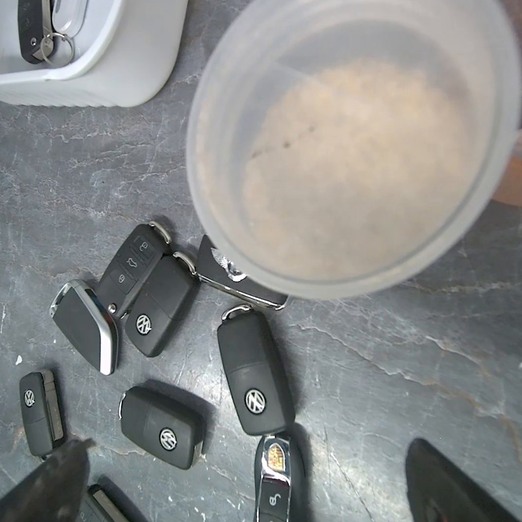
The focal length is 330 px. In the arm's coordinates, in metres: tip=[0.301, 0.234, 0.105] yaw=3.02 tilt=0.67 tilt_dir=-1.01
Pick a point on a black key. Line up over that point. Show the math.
Black key: at (165, 427)
Going straight down, the gripper lands at: (326, 366)
Gap right in the picture ≈ -0.099 m
Gap up in the picture ≈ -0.044 m
Picture right, in the arm's axes = (cos(yaw), sin(yaw)) = (cos(3.02), sin(3.02)) = (-0.993, 0.121)
Picture up, in the arm's axes = (-sin(yaw), cos(yaw)) = (-0.121, -0.993)
Move = gap right × picture right + gap up × picture up = -0.099 × (-0.993, 0.121) + (-0.044) × (-0.121, -0.993) = (0.104, 0.032) m
Goal = tip + move = (0.301, 0.234) + (0.104, 0.032) = (0.405, 0.266) m
Length of the move = √(0.104² + 0.032²) = 0.109 m
Lined up already (within 0.02 m)? 0.109 ≥ 0.02, so no
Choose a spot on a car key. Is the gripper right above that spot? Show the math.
Car key: at (252, 363)
Going straight down, the gripper lands at: (326, 366)
Gap right in the picture ≈ -0.038 m
Gap up in the picture ≈ 0.001 m
Picture right, in the arm's axes = (cos(yaw), sin(yaw)) = (cos(3.02), sin(3.02)) = (-0.993, 0.121)
Picture up, in the arm's axes = (-sin(yaw), cos(yaw)) = (-0.121, -0.993)
Move = gap right × picture right + gap up × picture up = -0.038 × (-0.993, 0.121) + 0.001 × (-0.121, -0.993) = (0.038, -0.006) m
Goal = tip + move = (0.301, 0.234) + (0.038, -0.006) = (0.339, 0.228) m
Length of the move = √(0.038² + (-0.006)²) = 0.038 m
Lined up (within 0.02 m)? 0.038 ≥ 0.02, so no
